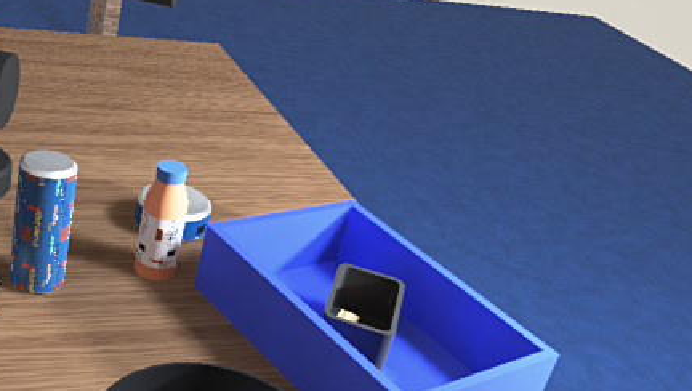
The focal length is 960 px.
Input: please estimate depth for point (378, 245)
Output: It's roughly 105.0 cm from the lens.
Input: please estimate depth for point (276, 265)
Output: It's roughly 103.9 cm from the lens.
Input: please estimate depth for the bin at (369, 306)
Output: It's roughly 100.4 cm from the lens.
